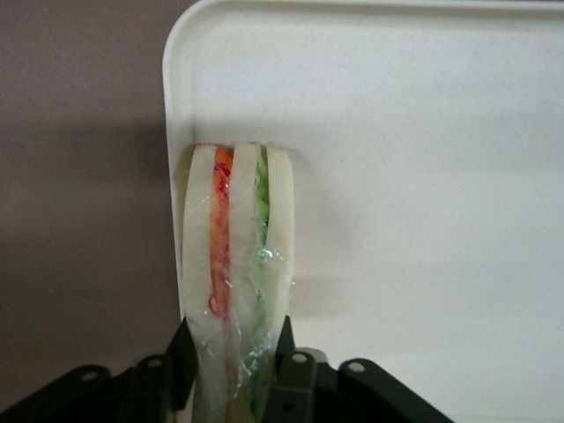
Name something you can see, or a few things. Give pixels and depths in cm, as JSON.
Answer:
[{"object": "sandwich", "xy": [233, 283], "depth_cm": 13.2}]

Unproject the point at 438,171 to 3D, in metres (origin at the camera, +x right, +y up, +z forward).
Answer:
(0.084, 0.025, 0.187)

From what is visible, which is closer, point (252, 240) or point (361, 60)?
point (252, 240)

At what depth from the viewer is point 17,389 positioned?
0.774 ft

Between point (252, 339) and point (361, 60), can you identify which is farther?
point (361, 60)

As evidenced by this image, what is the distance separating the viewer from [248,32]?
16.6 cm

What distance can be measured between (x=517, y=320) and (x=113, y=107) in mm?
269

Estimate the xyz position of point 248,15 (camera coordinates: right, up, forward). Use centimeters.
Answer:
(-1.8, 9.7, 16.4)

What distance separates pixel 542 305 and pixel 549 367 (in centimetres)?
4.9

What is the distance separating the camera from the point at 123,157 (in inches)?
7.36

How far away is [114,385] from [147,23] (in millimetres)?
160

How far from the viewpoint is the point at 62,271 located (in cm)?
20.9

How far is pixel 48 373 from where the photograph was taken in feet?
0.760

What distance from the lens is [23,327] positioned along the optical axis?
221mm

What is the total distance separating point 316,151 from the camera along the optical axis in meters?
0.183

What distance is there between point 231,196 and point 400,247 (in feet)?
0.360

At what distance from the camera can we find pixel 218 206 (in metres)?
0.144

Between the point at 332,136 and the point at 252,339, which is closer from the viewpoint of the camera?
the point at 252,339
